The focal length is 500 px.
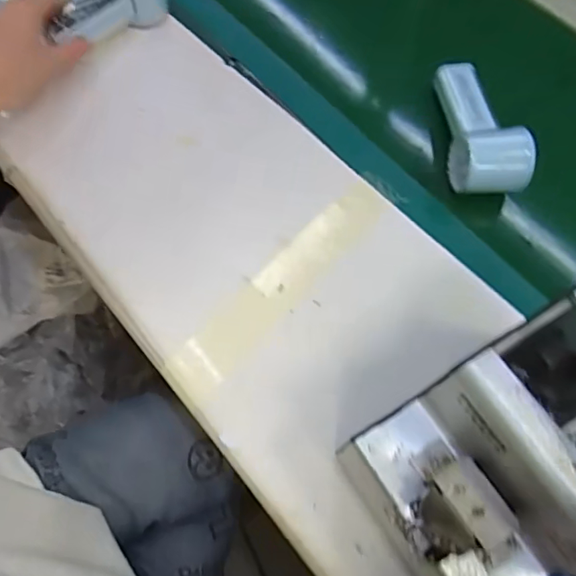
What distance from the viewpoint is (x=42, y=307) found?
1130 millimetres

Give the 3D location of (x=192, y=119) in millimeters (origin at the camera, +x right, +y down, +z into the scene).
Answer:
(-104, -180, 544)

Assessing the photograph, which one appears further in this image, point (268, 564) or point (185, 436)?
point (268, 564)

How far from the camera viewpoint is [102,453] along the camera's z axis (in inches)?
18.63

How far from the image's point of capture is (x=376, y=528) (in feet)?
1.209

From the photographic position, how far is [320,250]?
0.466m

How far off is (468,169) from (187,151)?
0.278 m

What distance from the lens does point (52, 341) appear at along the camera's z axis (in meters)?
1.136

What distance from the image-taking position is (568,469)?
0.830 feet

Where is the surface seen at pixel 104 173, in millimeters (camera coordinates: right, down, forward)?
(-188, -116, 506)

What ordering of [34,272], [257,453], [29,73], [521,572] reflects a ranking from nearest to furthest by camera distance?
1. [521,572]
2. [257,453]
3. [29,73]
4. [34,272]

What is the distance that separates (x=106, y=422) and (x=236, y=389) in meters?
0.184

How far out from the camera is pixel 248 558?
3.340 feet

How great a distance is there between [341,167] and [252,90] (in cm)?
13.7

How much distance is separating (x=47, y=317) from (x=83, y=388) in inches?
7.76

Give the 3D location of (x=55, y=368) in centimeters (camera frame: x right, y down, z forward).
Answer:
(-52.9, 18.3, 110.0)

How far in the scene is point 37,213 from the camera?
0.473 meters

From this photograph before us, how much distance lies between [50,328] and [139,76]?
78.5 centimetres

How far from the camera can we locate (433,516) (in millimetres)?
298

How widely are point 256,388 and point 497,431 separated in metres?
0.194

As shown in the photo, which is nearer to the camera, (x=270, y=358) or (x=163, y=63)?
(x=270, y=358)

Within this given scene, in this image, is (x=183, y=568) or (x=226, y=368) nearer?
(x=226, y=368)

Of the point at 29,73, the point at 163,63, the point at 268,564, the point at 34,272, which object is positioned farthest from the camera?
the point at 34,272
